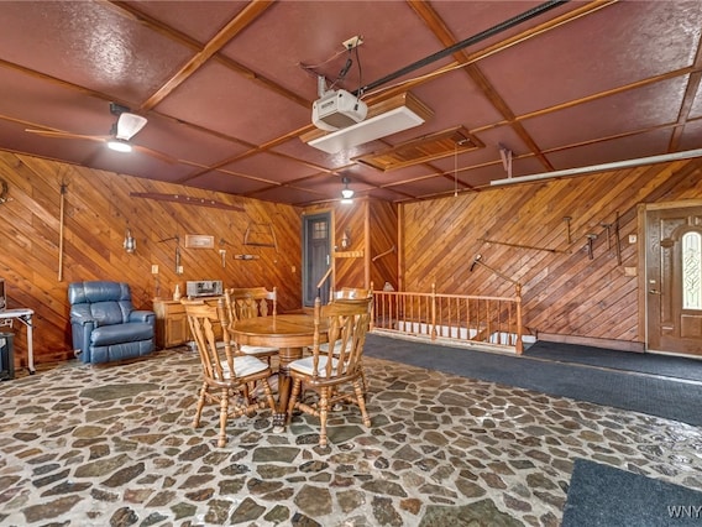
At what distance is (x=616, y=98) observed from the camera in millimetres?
2993

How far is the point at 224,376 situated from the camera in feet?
8.84

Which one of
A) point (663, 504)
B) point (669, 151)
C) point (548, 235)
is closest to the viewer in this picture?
point (663, 504)

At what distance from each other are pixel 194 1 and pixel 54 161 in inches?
176

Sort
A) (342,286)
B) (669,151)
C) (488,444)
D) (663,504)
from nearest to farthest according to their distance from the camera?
(663,504) → (488,444) → (669,151) → (342,286)

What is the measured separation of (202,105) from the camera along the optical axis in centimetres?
307

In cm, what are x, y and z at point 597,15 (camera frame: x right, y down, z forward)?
(146, -147, 202)

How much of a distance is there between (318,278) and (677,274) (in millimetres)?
6382

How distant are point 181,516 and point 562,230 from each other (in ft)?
21.1

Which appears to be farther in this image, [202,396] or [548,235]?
[548,235]

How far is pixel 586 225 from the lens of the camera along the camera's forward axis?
5.68 meters

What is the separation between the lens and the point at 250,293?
3.94 metres

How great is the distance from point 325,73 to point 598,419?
3.75m

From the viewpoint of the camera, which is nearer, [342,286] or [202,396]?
[202,396]

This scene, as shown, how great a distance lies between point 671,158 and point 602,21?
7.65 feet

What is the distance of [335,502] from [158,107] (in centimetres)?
350

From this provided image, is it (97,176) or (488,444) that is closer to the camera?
(488,444)

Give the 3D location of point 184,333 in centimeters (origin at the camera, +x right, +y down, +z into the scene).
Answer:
(-276, 116, 554)

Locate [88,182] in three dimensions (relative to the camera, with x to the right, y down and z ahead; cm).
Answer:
(-404, -124, 511)

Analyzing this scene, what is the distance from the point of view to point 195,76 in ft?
8.51

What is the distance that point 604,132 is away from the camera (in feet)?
12.5

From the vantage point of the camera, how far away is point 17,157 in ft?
14.8

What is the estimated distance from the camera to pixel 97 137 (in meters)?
3.64
